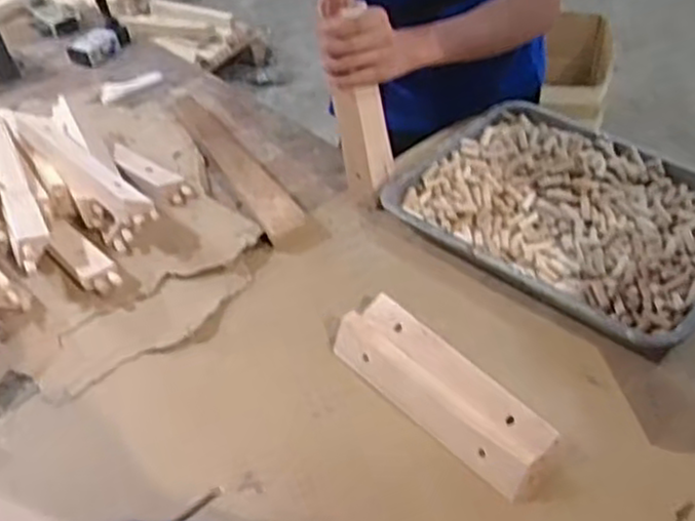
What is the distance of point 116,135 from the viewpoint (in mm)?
1124

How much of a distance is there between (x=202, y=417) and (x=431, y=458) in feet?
0.763

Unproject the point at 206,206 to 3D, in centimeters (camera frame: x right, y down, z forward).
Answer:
(-17.5, -6.7, 97.4)

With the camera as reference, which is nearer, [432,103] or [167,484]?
[167,484]

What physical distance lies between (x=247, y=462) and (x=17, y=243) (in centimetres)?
36.1

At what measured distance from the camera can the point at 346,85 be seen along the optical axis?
860 mm

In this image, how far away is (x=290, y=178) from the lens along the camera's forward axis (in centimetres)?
104.9

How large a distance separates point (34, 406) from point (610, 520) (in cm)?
57.0

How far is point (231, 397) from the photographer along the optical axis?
2.541 feet

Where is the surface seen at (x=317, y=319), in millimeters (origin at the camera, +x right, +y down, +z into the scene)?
(-31, 65, 828)

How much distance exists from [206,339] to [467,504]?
1.075 feet

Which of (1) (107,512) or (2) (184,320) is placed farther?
(2) (184,320)

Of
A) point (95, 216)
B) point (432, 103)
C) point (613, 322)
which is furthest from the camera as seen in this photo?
point (432, 103)

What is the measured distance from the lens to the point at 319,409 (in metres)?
0.750

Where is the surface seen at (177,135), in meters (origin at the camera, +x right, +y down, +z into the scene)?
(-0.240, -0.176, 1.105)

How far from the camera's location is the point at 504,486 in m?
0.663

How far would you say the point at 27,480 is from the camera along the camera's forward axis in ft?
2.400

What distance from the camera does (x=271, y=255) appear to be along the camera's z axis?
35.88 inches

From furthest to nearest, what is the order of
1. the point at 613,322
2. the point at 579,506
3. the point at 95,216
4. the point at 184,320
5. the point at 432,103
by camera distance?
the point at 432,103 > the point at 95,216 > the point at 184,320 > the point at 613,322 > the point at 579,506

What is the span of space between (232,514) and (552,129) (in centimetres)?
63.0

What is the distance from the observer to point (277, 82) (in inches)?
106.47

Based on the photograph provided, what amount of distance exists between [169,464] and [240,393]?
9.6 centimetres
